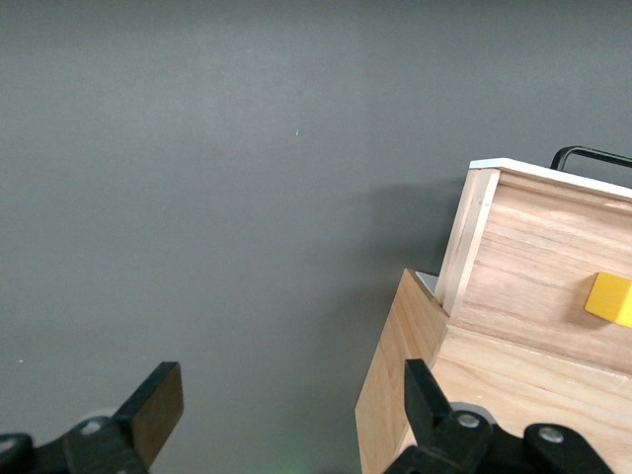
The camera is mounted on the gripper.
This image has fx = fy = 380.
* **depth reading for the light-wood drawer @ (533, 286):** 45.5 centimeters
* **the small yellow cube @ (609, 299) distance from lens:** 42.3 centimeters
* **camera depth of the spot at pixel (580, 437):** 9.7 centimeters
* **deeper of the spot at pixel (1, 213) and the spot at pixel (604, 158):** the spot at pixel (1, 213)
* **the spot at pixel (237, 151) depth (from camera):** 54.5 centimeters
